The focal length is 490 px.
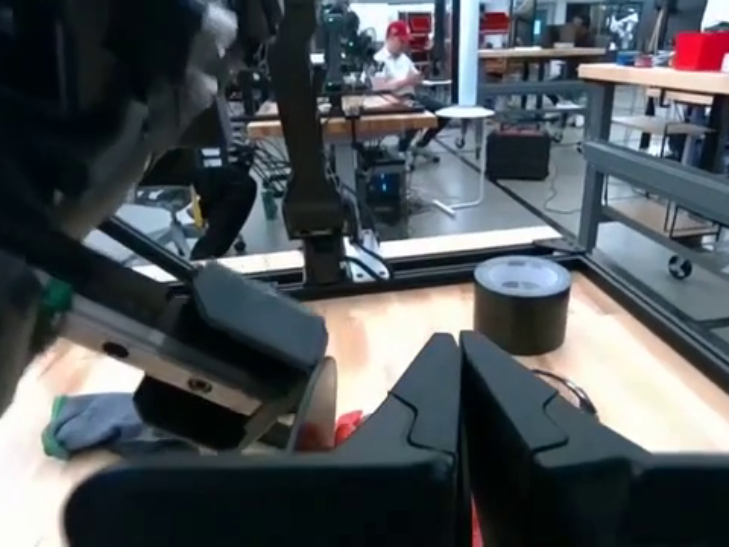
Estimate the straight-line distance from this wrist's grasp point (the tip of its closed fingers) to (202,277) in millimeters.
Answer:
58

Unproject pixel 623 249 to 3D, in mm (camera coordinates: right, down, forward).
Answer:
(1425, -130, 2567)

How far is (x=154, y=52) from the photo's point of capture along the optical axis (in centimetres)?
10.5

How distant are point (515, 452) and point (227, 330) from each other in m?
0.067

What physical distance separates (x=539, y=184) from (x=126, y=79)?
3.961 meters

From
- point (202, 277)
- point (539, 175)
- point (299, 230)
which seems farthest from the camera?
point (539, 175)

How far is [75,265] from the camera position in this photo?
0.345ft

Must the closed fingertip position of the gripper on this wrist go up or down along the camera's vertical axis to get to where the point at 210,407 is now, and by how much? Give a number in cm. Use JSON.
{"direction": "down", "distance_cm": 1.9}

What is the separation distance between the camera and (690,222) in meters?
1.668

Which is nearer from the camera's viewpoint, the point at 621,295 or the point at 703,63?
the point at 621,295

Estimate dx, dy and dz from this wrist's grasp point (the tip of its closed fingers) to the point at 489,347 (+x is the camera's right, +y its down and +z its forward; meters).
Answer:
(0.004, -0.003, -0.014)

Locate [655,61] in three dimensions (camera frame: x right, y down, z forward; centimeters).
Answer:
(100.5, -73.2, 158.8)

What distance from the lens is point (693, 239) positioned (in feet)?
5.301

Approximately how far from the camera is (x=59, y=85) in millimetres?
108

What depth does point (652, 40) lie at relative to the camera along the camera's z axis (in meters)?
3.230

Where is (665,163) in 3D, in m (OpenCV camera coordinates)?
(1.005, -0.367, 1.535)

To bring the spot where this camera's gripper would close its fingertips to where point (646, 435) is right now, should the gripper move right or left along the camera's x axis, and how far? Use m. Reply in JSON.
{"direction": "right", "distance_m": 0.219}

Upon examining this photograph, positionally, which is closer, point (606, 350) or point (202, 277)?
point (202, 277)

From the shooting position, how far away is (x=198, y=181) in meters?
2.414

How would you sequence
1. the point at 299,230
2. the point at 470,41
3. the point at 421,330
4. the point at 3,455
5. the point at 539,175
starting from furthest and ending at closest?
the point at 539,175 → the point at 470,41 → the point at 299,230 → the point at 421,330 → the point at 3,455

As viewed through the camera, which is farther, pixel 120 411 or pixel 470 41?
pixel 470 41

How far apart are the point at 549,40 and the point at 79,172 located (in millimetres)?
5455

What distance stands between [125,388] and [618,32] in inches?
209.56

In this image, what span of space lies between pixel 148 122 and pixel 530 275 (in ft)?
1.556

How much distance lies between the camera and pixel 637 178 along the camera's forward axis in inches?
65.73

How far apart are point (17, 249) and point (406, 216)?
9.593ft

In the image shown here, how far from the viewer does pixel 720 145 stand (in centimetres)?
180.2
